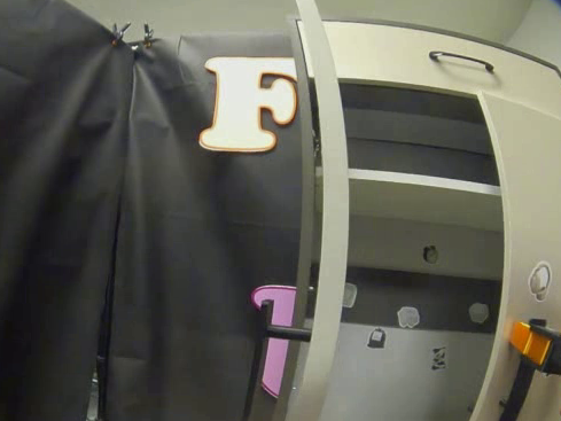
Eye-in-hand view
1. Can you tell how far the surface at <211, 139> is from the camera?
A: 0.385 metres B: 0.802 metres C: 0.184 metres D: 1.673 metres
B: 0.802 metres
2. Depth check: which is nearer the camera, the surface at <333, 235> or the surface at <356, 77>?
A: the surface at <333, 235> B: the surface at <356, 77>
A: the surface at <333, 235>
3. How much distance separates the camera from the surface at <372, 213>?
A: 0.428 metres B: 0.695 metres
B: 0.695 metres
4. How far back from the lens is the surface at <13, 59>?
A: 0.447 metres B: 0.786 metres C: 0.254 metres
A: 0.447 metres
